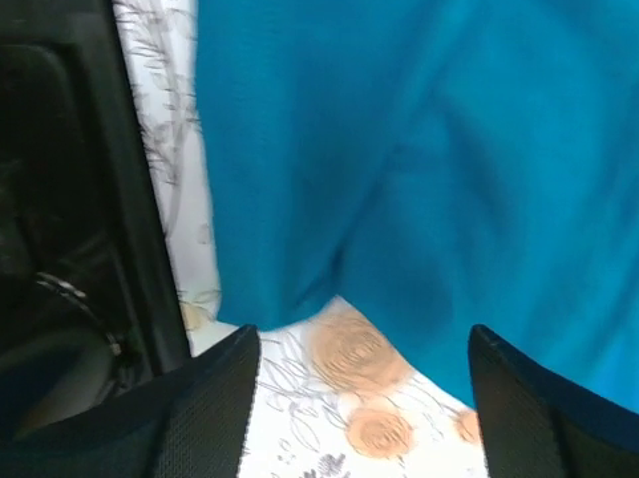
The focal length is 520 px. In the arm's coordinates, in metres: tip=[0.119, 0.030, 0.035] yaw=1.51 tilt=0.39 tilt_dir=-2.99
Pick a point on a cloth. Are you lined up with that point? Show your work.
Cloth: at (524, 138)
Where the gripper would land: (369, 288)
Gap right in the picture ≈ 0.043 m
Gap up in the picture ≈ 0.051 m
Picture right, in the arm's axes = (cos(yaw), sin(yaw)) = (cos(1.51), sin(1.51)) = (0.061, 0.998)
Picture up, in the arm's axes = (-sin(yaw), cos(yaw)) = (-0.998, 0.061)
Move = gap right × picture right + gap up × picture up = 0.043 × (0.061, 0.998) + 0.051 × (-0.998, 0.061) = (-0.048, 0.046) m
Target = tip + move = (0.119, 0.030) + (-0.048, 0.046) = (0.071, 0.076) m
Distance to move = √((-0.048)² + 0.046²) = 0.066 m
Lined up (within 0.02 m)? 0.066 ≥ 0.02, so no
